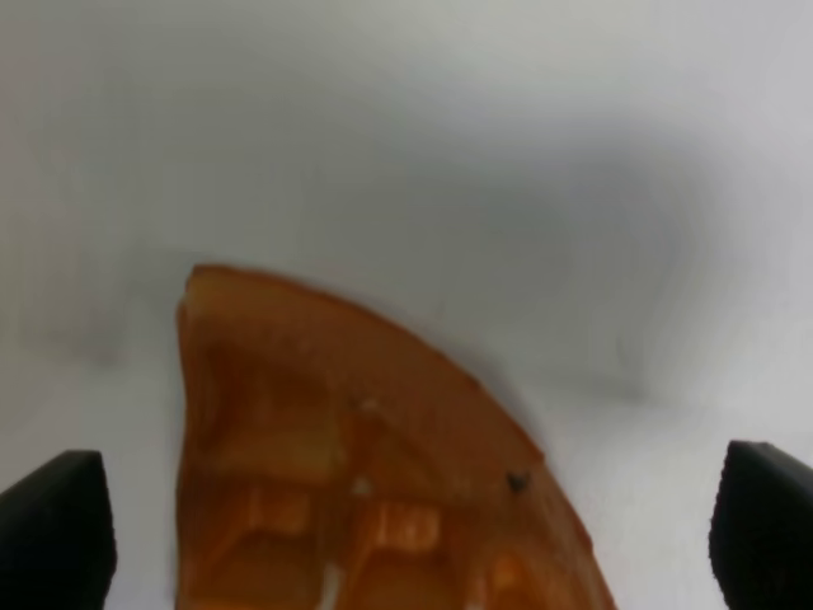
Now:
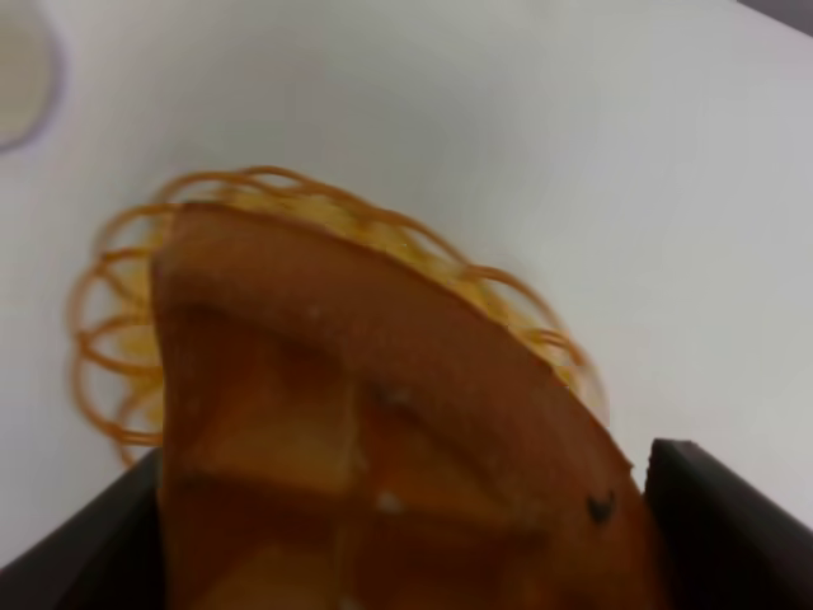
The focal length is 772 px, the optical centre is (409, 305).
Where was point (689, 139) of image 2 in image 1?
out of view
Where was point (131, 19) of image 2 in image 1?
out of view
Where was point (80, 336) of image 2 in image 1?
out of view
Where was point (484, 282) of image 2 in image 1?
out of view
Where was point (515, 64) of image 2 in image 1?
out of view
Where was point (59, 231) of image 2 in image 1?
out of view
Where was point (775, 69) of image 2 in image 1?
out of view
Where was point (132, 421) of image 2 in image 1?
out of view
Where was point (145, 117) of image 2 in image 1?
out of view
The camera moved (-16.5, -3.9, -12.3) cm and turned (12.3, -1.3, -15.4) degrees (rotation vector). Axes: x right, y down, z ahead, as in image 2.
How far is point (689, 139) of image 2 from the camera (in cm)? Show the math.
In image 1: out of view, so can't triangulate
Depth by eye: about 27.9 cm
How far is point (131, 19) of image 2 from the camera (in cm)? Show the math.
In image 1: out of view, so can't triangulate
Depth by eye: about 30.3 cm
